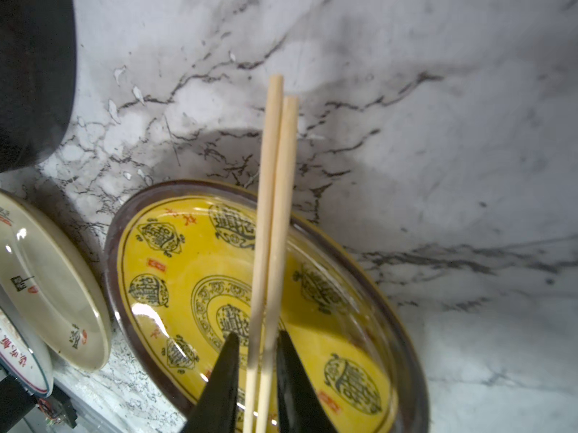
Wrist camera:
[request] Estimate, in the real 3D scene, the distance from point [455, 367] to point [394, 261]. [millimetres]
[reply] 43
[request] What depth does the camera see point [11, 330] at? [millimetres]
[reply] 296
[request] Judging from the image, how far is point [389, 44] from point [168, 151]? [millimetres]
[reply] 90
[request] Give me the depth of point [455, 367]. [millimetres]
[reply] 96
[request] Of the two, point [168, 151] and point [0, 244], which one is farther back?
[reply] point [0, 244]
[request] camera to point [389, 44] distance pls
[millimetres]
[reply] 67
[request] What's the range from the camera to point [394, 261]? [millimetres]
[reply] 89
